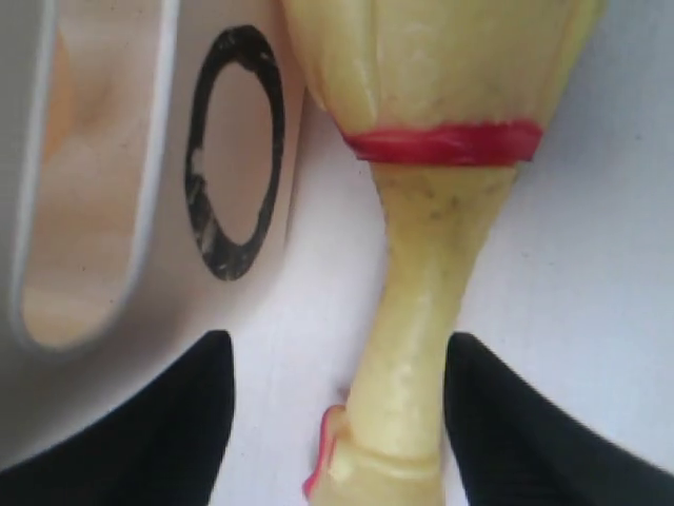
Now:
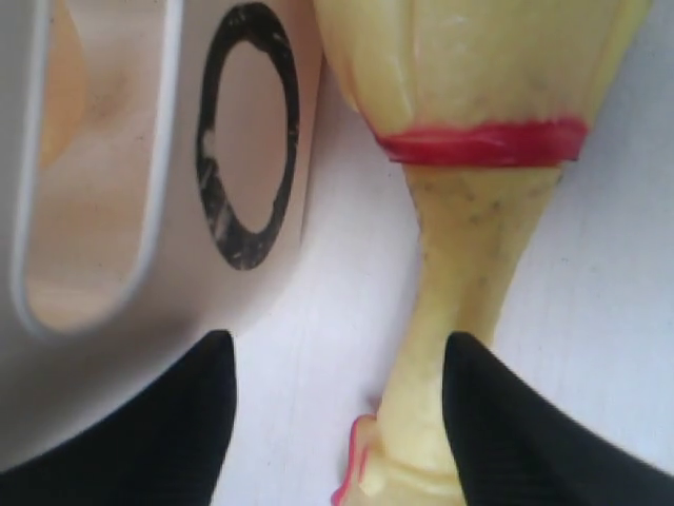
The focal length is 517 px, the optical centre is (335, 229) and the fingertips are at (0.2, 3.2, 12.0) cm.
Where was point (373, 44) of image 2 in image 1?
[339, 49]
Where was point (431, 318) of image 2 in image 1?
[395, 308]
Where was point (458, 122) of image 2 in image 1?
[418, 123]
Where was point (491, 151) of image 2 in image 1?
[449, 150]
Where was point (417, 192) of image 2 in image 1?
[383, 189]
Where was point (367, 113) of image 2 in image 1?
[334, 113]
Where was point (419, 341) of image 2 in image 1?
[384, 330]
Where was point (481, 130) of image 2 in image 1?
[440, 130]
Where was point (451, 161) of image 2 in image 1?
[413, 160]
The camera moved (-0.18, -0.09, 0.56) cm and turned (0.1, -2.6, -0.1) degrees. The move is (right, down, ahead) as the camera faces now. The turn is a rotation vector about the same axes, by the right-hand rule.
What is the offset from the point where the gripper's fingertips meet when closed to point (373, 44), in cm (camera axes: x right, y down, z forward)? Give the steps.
Same point in image 1: (339, 49)
Lens distortion: small
Corrected for the turn = (339, 49) rotated by (-0.1, 2.6, 0.1) degrees = (363, 50)
Parallax in x = 363 - 373 = -10 px
Pixels from centre = 363 - 335 = 28 px
Depth = (focal length * move right - pixels from centre * move ahead) / parallax = (517 * (-0.18) - 28 * 0.56) / (-10) = (-93.06 - 15.68) / (-10) = -108.74 / (-10) = 10.9 cm
Right of the camera = (x - centre x) * depth / focal length = (373 - 335) * 10.9 / 517 = 0.8 cm
Down from the camera = (y - centre y) * depth / focal length = (44 - 229) * 10.9 / 517 = -3.9 cm
Offset = (right, down, depth) - fingertips = (0.8, -3.9, 10.9) - (0.2, 3.2, 12.0) = (0.6, -7.1, -1.1) cm
Between the fingers? no
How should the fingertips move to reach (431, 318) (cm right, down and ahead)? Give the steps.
Same point in image 1: (395, 308)
Lens distortion: small, but the shift is too small to rely on once the turn is undone
Estimated depth ≈ 13.1 cm
Right of the camera = (x - centre x) * depth / focal length = (431 - 335) * 13.1 / 517 = 2.4 cm
Down from the camera = (y - centre y) * depth / focal length = (318 - 229) * 13.1 / 517 = 2.3 cm
Offset = (right, down, depth) - fingertips = (2.4, 2.3, 13.1) - (0.2, 3.2, 12.0) = (2.2, -0.9, 1.1) cm
Between the fingers? maybe
